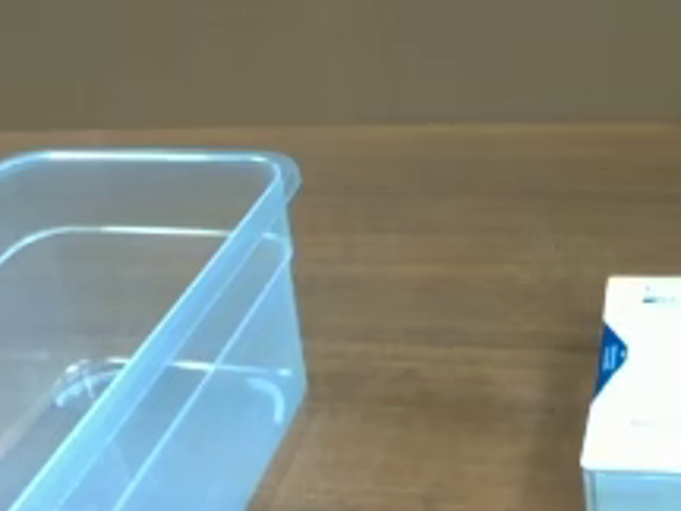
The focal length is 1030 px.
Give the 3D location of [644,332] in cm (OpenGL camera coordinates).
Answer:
(11.2, -2.9, -37.0)

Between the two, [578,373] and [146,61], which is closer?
[578,373]

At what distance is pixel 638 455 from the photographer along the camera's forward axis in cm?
31.9

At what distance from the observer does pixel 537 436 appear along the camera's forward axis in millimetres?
383

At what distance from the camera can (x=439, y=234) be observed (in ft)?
1.713

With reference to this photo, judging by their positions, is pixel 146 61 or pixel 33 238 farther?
pixel 146 61

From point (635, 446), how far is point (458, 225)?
0.725ft

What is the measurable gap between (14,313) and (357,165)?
0.232 metres

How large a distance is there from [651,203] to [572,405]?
16.5 cm

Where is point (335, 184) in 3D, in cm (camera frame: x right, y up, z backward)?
(-0.1, 4.1, -59.1)

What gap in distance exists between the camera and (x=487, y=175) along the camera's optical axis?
0.569m

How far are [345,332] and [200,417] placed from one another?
127 millimetres

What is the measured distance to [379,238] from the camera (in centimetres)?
52.9

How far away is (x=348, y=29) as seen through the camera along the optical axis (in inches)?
24.25

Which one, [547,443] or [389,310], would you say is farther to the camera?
[389,310]

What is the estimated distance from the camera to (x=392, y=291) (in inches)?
19.01

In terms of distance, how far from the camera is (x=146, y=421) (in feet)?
1.026

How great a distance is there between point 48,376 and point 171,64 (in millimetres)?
272

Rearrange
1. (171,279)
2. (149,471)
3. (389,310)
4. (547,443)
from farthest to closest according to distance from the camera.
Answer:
(389,310) > (171,279) > (547,443) > (149,471)

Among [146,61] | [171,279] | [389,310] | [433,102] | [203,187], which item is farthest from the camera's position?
[146,61]

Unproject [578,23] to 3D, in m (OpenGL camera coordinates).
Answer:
(0.138, 0.134, -0.571)

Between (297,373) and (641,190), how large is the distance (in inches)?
8.72

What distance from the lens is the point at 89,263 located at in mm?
442
